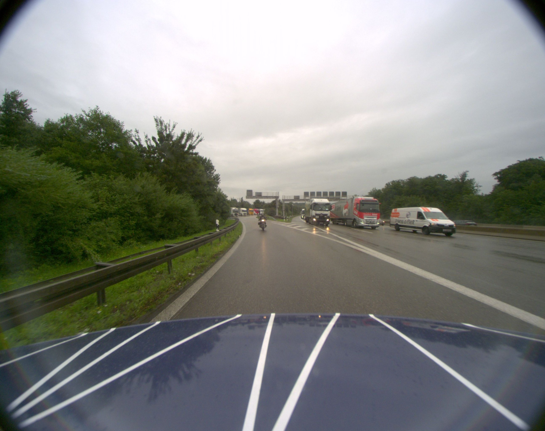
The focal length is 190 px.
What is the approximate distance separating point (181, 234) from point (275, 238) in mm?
10000

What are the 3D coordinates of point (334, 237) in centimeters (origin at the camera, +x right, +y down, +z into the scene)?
(419, 140, 1327)

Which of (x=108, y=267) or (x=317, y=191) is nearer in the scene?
(x=108, y=267)

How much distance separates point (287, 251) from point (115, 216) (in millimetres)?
9391

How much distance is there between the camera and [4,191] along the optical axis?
15.5 ft

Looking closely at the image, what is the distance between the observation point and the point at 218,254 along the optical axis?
8.10 m

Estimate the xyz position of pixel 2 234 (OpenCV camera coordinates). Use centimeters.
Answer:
(-731, 46, 516)

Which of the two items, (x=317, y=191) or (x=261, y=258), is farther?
(x=317, y=191)

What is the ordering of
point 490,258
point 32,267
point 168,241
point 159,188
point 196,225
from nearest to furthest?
point 32,267, point 490,258, point 159,188, point 168,241, point 196,225

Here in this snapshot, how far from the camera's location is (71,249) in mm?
6449

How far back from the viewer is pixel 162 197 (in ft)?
44.3

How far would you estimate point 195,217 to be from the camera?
19.0 meters

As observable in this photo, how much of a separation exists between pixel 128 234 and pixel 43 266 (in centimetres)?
406

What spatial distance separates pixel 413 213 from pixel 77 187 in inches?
950

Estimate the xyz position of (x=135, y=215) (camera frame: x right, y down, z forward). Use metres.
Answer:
(-8.14, -0.12, 11.31)

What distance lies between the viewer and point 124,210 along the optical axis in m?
10.8

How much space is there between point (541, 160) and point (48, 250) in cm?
13011

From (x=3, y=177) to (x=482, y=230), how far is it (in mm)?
30569

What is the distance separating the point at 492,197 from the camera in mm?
69446

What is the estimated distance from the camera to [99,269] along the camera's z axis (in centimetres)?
624

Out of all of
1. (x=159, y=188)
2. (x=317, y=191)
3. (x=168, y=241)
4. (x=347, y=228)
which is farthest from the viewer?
(x=317, y=191)

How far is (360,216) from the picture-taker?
22455mm

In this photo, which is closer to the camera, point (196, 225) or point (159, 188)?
point (159, 188)
